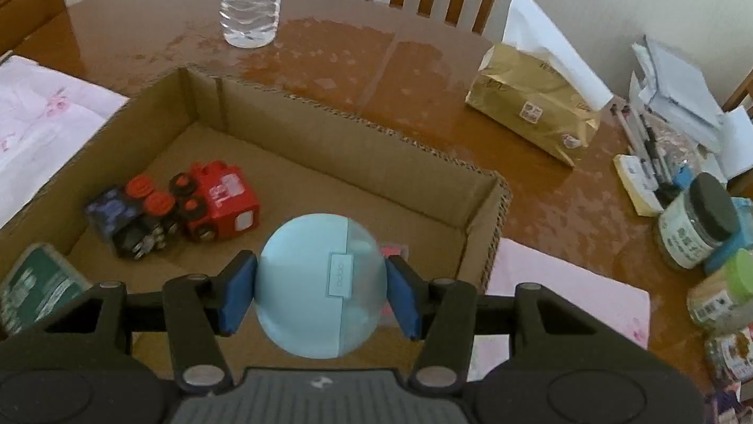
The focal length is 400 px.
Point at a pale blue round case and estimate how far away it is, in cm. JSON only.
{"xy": [321, 283], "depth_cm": 12.3}
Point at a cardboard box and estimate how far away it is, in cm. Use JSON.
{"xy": [350, 130], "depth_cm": 25.0}
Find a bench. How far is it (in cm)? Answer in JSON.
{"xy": [345, 56], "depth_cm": 40.6}
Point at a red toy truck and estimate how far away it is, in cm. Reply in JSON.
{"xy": [223, 201], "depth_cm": 23.6}
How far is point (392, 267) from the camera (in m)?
0.127
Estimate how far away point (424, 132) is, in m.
0.344
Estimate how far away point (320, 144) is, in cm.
27.1
